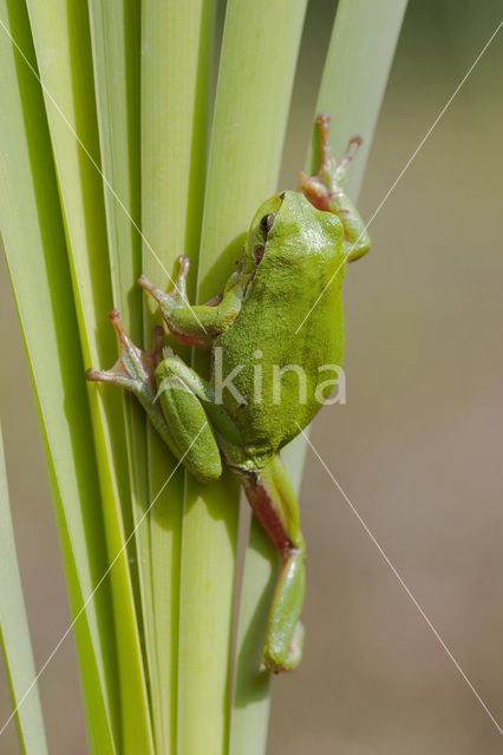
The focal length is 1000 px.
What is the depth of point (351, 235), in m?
0.155
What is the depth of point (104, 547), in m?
0.109
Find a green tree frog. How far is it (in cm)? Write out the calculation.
Position in the image: (248, 341)
Opposite edges: (267, 667), (324, 115)
Span in the image = sqrt((324 - 267)^2 + (667 - 115)^2) = 555 px
Actual span ≈ 7.6 cm
Distance from the camera = focal length * actual span / span in the image = 1000 * 7.6 / 555 = 13.7 cm
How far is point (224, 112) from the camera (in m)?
0.115
